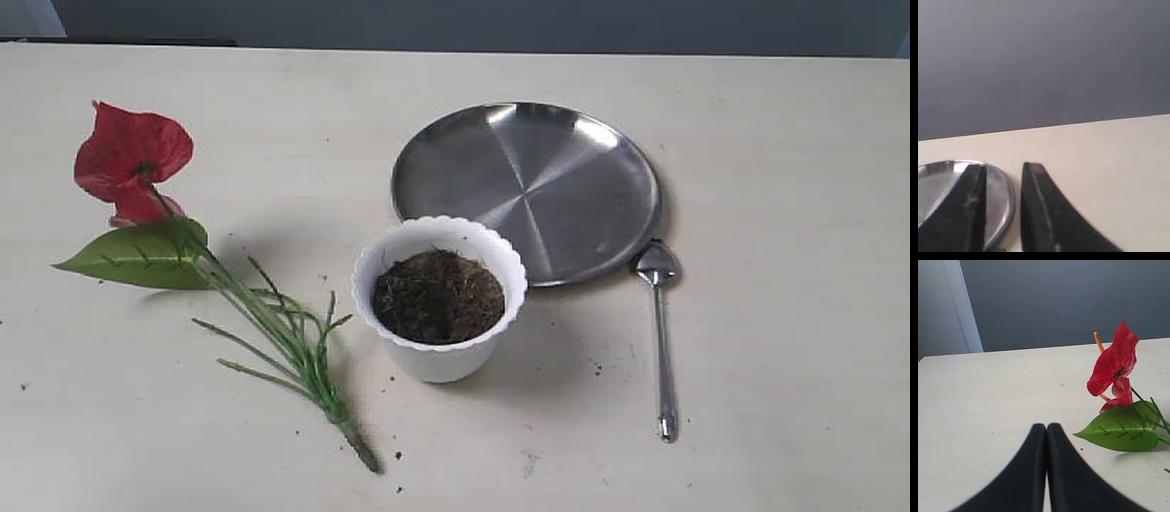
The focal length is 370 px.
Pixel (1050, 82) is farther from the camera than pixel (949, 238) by 89cm.
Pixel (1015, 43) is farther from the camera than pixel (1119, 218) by 46cm.
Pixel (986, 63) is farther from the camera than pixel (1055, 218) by 86cm.
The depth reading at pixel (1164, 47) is 92cm.
